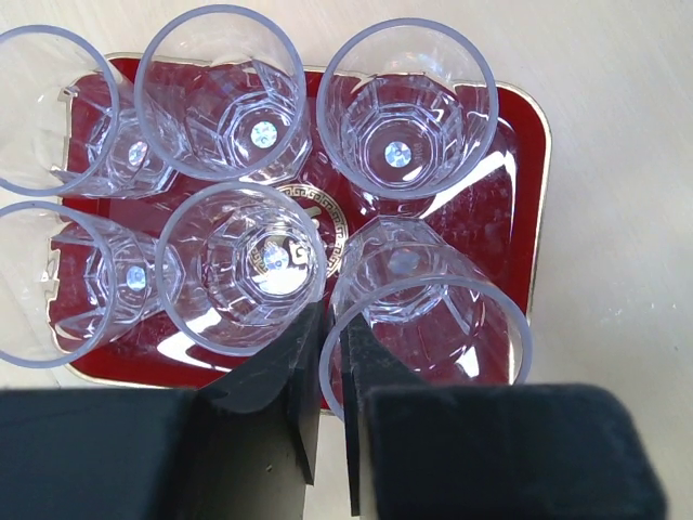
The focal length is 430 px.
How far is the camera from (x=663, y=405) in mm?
32

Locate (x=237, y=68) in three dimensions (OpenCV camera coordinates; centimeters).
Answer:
(-5.3, -9.3, 19.9)

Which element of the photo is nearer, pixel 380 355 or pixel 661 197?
pixel 380 355

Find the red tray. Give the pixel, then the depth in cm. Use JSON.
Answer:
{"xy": [519, 260], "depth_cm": 20.8}

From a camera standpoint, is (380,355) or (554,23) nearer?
(380,355)

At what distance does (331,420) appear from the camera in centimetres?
22.7

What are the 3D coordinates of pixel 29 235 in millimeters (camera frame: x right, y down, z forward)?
(-165, -16, 216)

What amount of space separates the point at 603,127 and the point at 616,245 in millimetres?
60

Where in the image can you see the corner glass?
(433, 326)

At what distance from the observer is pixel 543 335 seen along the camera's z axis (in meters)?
0.216

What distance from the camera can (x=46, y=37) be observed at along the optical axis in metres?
0.159

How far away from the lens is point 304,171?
0.726 ft

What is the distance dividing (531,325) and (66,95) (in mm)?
251

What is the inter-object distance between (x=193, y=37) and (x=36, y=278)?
0.158m

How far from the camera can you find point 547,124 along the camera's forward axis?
0.197m

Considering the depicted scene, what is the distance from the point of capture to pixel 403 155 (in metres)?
0.213

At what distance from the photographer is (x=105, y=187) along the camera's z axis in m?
0.208

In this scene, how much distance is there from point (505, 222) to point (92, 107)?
21.6cm
